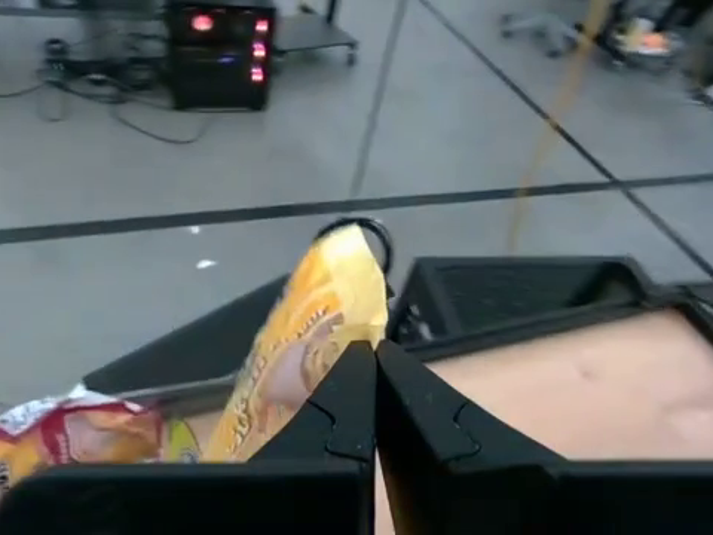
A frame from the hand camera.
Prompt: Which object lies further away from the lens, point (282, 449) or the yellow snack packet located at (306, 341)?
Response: the yellow snack packet located at (306, 341)

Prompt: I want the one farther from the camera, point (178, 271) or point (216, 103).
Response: Point (216, 103) is farther.

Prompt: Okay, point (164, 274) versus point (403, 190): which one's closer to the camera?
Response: Point (164, 274) is in front.

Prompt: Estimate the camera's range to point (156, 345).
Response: Around 0.84 m.

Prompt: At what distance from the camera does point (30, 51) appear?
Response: Maybe 2.20 m.

